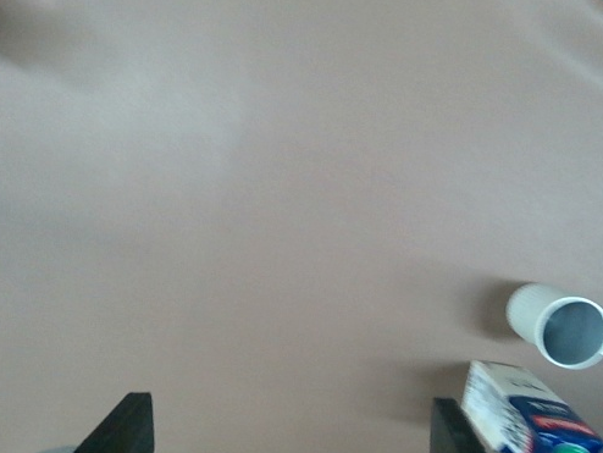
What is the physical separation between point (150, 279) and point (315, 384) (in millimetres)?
257

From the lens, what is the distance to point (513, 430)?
0.482 metres

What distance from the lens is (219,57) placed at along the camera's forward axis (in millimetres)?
598

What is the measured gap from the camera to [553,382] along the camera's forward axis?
609 mm

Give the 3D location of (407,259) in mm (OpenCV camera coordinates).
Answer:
(137, 43, 606)

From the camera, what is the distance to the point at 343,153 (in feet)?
1.968

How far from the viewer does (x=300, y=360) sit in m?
0.622

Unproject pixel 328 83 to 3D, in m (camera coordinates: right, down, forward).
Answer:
(0.035, -0.177, 0.594)

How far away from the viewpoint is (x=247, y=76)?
0.598 metres

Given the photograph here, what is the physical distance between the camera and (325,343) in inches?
24.35

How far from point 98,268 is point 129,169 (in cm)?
13.6

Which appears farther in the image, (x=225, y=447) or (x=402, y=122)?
(x=225, y=447)

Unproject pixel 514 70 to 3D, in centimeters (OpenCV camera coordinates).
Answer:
(26.6, -19.5, 58.3)

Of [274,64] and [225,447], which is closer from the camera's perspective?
[274,64]

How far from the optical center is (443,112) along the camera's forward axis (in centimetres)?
59.1

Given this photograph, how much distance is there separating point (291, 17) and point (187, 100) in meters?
0.164

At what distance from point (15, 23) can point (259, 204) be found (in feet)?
1.226

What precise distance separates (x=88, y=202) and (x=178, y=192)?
0.386ft

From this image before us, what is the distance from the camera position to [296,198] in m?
0.607

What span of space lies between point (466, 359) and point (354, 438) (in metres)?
0.186
